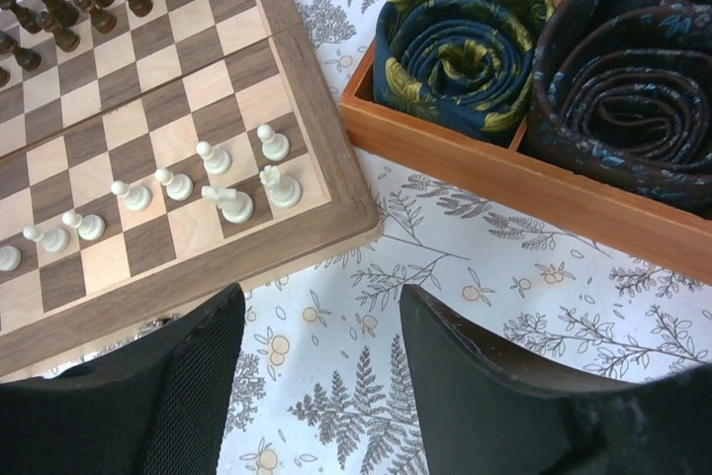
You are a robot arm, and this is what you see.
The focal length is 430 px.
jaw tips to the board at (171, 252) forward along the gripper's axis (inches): 2.8
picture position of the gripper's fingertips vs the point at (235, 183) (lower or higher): lower
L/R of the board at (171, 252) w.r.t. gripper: left
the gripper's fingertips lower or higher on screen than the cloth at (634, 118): lower
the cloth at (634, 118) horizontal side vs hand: right
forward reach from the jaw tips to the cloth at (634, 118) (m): 0.093
